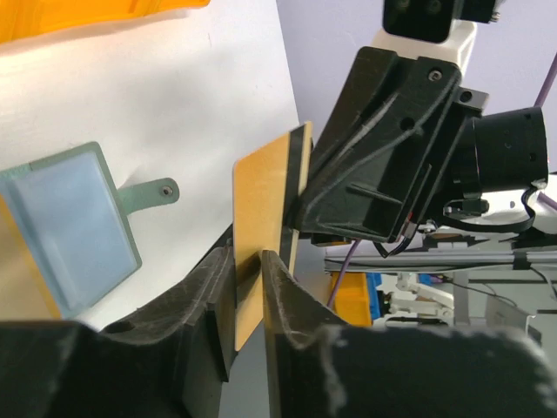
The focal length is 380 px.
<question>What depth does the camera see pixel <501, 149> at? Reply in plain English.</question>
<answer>The depth of pixel <501, 149> is 0.263 meters.</answer>
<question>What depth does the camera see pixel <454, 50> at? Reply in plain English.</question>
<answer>The depth of pixel <454, 50> is 0.216 meters.</answer>
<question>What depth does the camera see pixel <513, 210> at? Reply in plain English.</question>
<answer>The depth of pixel <513, 210> is 0.375 meters.</answer>
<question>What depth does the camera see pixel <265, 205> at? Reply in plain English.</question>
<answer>The depth of pixel <265, 205> is 0.139 meters.</answer>
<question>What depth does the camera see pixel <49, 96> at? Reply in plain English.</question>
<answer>The depth of pixel <49, 96> is 0.238 meters.</answer>
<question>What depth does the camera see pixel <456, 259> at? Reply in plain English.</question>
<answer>The depth of pixel <456, 259> is 0.888 meters.</answer>
